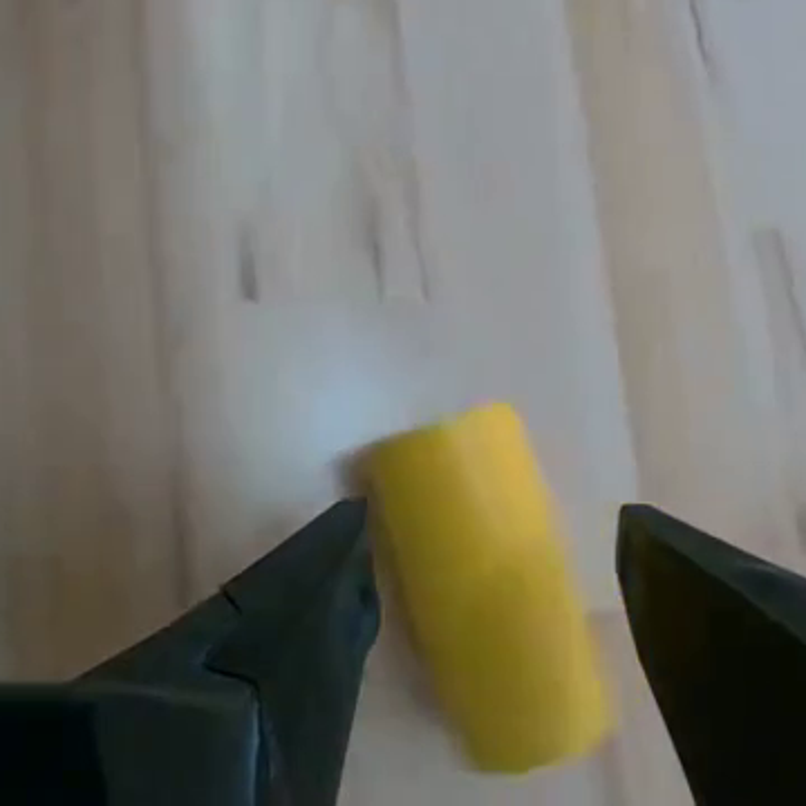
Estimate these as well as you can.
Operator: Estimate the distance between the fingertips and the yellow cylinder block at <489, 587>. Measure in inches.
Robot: 1.0
